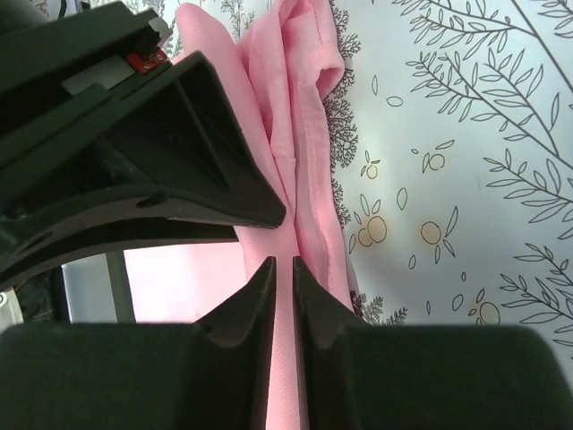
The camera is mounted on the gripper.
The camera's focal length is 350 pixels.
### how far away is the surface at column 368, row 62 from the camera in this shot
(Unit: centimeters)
14.6 centimeters

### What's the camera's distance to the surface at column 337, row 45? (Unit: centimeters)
15.4 centimeters

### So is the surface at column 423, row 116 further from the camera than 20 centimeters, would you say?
no

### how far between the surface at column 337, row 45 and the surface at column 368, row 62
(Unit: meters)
0.018 meters

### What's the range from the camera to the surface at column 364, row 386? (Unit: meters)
0.038 meters

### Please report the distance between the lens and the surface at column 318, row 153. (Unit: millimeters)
165 millimeters

